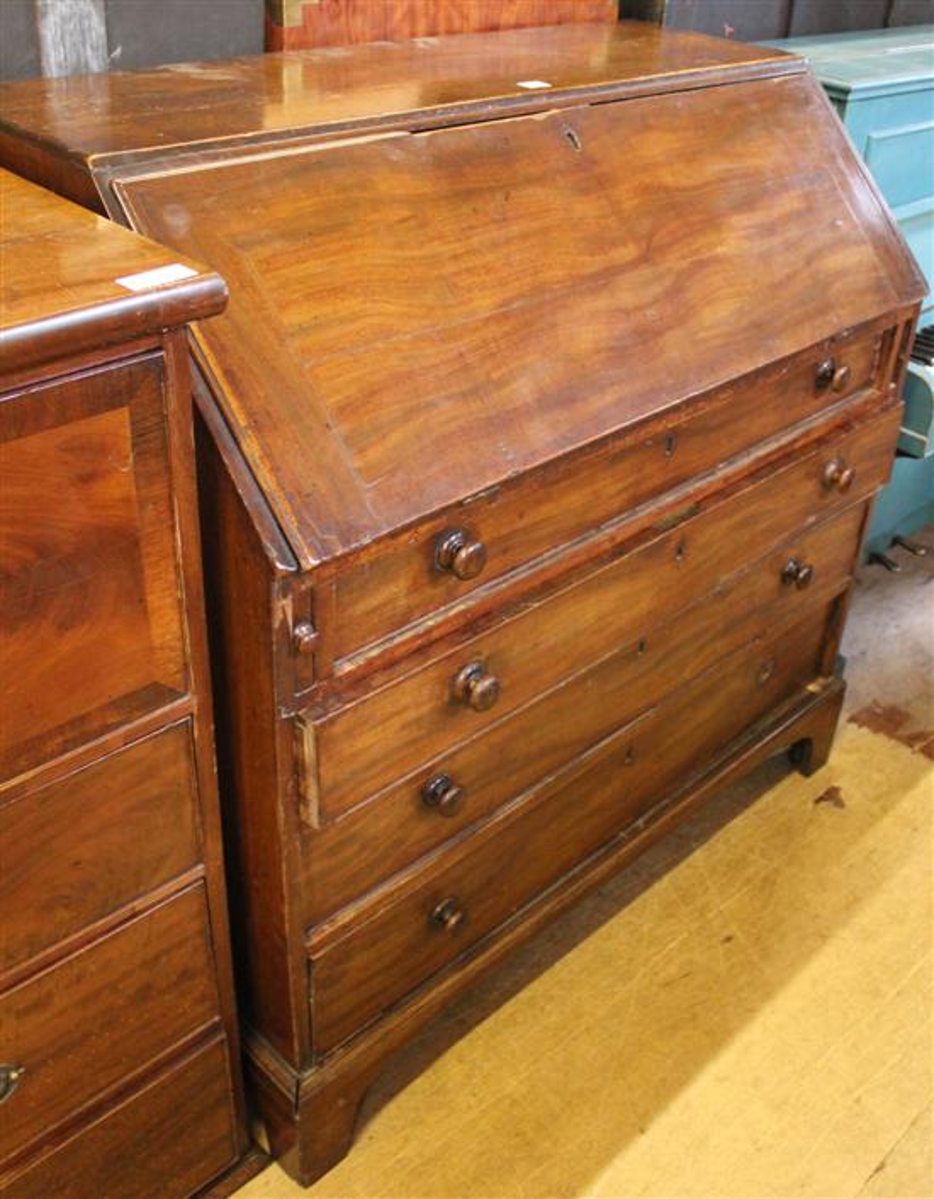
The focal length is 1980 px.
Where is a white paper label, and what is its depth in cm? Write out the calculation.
Pixel: (155, 277)
Endpoints: (116, 282), (196, 270)
Apparent span = √((196 - 116)² + (282 - 270)²) = 81 px
Actual span ≈ 8.1 cm
Distance from the camera = focal length × actual span / apparent span = 1980 × 8.1 / 81 = 198.0 cm
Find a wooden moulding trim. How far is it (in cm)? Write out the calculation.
Pixel: (545, 907)
Endpoints: (286, 1096), (841, 688)
Apparent span = √((841 - 286)² + (1096 - 688)²) = 689 px
Actual span ≈ 100.0 cm
Distance from the camera = focal length × actual span / apparent span = 1980 × 100.0 / 689 = 287.4 cm
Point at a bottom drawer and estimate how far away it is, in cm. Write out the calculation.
Pixel: (551, 831)
Endpoints: (316, 1014), (826, 622)
Apparent span = √((826 - 316)² + (1014 - 622)²) = 643 px
Actual span ≈ 91.7 cm
Distance from the camera = focal length × actual span / apparent span = 1980 × 91.7 / 643 = 282.4 cm
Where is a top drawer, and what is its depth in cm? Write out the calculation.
Pixel: (583, 495)
Endpoints: (338, 617), (883, 337)
Apparent span = √((883 - 338)² + (617 - 337)²) = 613 px
Actual span ≈ 76.9 cm
Distance from the camera = focal length × actual span / apparent span = 1980 × 76.9 / 613 = 248.4 cm
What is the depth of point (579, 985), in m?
3.009
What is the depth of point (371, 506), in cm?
222.4
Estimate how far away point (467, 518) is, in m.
2.352
